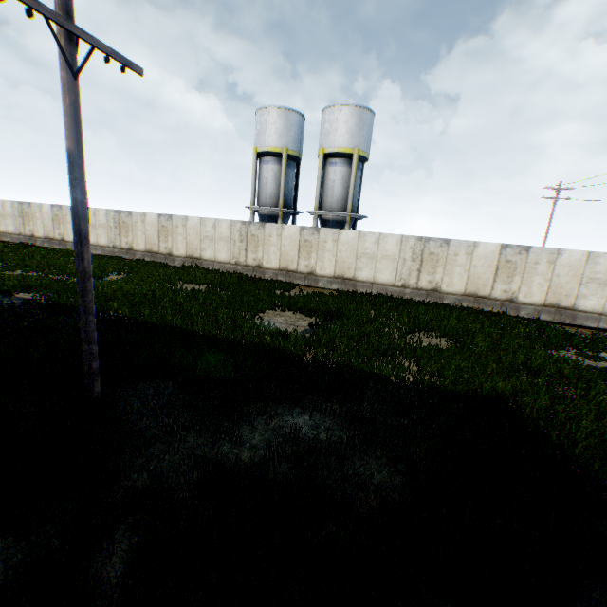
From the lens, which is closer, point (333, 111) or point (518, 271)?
point (518, 271)

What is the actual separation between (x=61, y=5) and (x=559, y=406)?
1073cm

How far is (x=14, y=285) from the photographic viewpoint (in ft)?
40.5

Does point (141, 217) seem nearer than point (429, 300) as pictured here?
No

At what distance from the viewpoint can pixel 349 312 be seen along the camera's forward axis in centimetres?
1326

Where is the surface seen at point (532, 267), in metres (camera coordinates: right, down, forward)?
(11.61, -1.80, 15.38)

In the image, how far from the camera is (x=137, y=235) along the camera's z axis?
23062 mm

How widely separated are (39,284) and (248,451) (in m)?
14.0

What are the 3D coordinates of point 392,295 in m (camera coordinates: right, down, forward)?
(5.12, -0.47, 17.53)

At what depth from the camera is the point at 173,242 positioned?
72.5 feet

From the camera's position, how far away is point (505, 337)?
11.1 m

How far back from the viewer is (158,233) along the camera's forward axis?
73.4 ft

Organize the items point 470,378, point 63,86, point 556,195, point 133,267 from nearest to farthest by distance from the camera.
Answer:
point 63,86
point 470,378
point 133,267
point 556,195

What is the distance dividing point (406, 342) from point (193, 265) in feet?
54.8

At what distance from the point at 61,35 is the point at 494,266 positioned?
1784 cm

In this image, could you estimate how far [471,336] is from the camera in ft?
36.5

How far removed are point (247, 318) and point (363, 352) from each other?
452 cm

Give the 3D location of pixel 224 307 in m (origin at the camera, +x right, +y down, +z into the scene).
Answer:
(-3.24, 0.17, 12.43)

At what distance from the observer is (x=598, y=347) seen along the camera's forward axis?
1170 centimetres

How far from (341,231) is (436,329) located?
8708 millimetres

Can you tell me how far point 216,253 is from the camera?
2112cm

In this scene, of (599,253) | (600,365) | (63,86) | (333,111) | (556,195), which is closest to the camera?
(63,86)

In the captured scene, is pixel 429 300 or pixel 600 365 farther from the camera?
pixel 429 300
